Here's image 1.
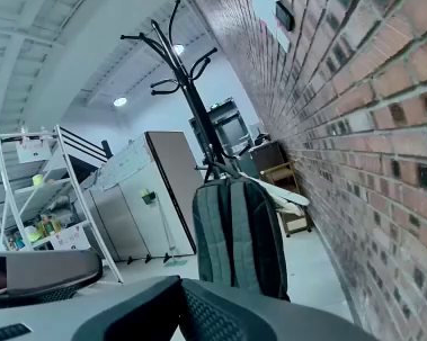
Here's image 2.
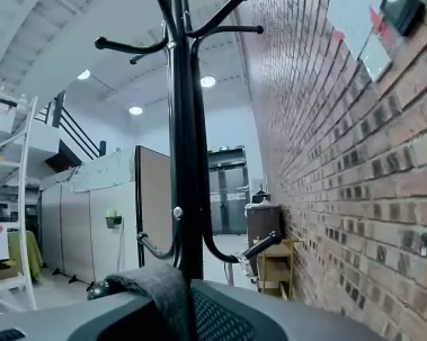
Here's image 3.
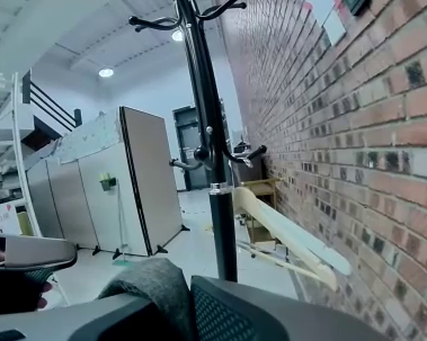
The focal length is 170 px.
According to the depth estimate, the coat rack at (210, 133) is 0.32 metres from the camera.
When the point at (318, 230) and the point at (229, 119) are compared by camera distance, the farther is the point at (229, 119).
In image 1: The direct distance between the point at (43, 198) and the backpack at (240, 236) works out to 1.89 metres.
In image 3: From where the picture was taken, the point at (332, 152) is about 0.63 metres away.
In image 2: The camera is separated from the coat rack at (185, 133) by 0.20 metres.
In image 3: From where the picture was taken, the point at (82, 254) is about 1.79 metres away.
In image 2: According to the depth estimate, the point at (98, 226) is 1.61 metres from the camera.
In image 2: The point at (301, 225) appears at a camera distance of 1.22 metres.
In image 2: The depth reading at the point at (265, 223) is 1.88 metres.
